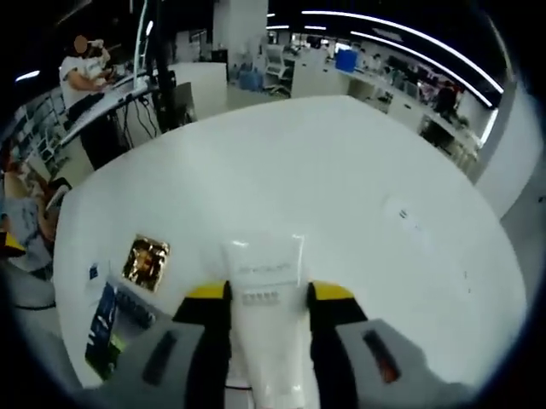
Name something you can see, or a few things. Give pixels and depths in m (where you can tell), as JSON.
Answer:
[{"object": "gold sachet", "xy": [147, 262], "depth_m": 0.172}, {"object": "white table", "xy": [341, 187], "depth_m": 0.272}, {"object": "white tube", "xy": [266, 273]}]

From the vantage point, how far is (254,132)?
372 mm

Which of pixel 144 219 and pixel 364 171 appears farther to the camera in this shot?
pixel 364 171

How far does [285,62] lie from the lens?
7.541 feet

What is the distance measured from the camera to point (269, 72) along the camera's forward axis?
2590mm

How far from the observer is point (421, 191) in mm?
289

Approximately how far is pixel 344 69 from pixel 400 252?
2643 mm

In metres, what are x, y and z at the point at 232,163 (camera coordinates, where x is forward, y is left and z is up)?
(0.296, 0.067, 0.069)

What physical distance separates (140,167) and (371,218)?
0.427m

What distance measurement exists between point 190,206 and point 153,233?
2.56 inches

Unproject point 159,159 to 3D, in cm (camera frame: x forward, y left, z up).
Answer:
(30.0, 22.3, 8.8)

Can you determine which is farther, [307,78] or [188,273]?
[307,78]

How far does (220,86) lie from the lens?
157.3 centimetres

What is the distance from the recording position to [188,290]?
16.0cm

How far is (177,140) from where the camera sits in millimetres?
348

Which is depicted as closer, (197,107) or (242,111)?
(242,111)

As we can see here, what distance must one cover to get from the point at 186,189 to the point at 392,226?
32.0 cm

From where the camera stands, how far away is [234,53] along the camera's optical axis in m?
2.838
